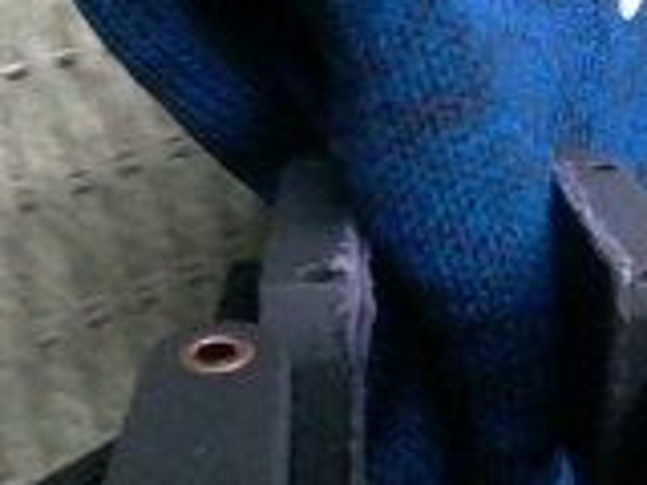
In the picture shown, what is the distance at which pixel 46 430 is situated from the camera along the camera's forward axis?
6.86 inches

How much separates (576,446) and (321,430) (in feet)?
0.085

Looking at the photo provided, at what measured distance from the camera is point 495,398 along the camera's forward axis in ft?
0.293

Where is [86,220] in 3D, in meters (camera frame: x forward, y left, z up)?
(0.180, 0.047, 0.005)

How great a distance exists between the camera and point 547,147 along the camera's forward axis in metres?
0.091

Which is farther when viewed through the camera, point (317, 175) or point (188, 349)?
point (317, 175)

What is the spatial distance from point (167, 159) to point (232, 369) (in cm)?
12.0

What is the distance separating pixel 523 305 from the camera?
87 millimetres

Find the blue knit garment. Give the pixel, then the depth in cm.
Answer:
(568, 22), 11.4 cm

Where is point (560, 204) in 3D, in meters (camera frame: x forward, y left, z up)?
(0.091, -0.025, 0.004)

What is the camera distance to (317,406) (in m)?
0.080

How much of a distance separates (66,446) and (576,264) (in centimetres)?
12.2

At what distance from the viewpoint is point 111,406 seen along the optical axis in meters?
0.178

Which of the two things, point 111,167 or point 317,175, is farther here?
point 111,167

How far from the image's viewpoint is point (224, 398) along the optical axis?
0.223 feet

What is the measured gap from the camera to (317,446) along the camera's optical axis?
80 millimetres

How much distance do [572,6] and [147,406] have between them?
0.080m
